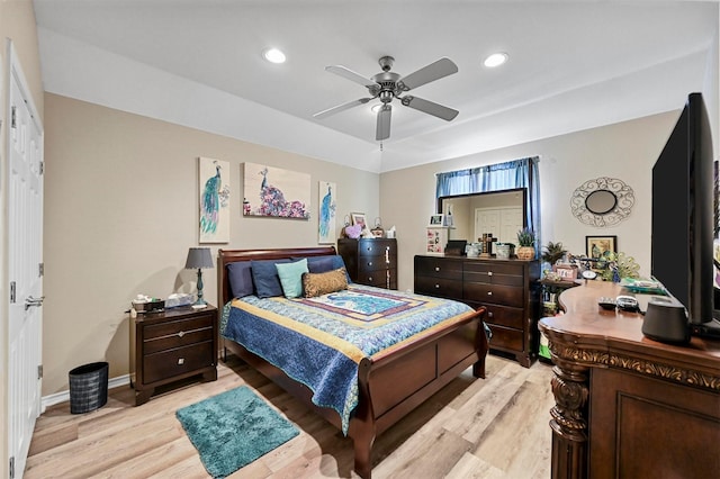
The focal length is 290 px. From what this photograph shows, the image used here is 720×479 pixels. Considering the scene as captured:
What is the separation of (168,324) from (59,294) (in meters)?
0.93

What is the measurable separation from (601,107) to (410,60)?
213 cm

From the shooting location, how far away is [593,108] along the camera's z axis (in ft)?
10.0

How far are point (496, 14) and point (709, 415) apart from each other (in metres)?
2.30

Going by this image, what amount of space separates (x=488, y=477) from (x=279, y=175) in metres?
3.71

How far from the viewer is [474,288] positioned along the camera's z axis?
11.9 ft

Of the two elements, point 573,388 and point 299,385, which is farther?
point 299,385

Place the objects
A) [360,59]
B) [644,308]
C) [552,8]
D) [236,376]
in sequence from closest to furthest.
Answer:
[644,308] < [552,8] < [360,59] < [236,376]

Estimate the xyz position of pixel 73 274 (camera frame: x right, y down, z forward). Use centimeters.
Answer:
(-252, 31, 259)

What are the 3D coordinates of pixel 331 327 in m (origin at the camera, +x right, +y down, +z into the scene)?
(-0.22, 0.67, 2.24)

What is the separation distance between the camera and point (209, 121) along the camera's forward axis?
3.30 m

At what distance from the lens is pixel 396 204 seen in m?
5.19

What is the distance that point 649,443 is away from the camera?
0.86m

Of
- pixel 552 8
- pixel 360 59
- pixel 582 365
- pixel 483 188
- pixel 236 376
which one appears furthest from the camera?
pixel 483 188

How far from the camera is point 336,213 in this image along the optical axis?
4742 millimetres

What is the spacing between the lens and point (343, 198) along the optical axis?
4852 mm

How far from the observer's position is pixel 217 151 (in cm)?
346

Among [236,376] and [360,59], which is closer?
[360,59]

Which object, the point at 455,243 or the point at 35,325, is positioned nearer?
the point at 35,325

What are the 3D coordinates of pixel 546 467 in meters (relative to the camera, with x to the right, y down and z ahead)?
(1.15, 1.40, 1.81)

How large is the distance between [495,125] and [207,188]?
3539 millimetres

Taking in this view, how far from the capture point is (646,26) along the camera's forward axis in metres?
2.04

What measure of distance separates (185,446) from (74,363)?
1.50 meters
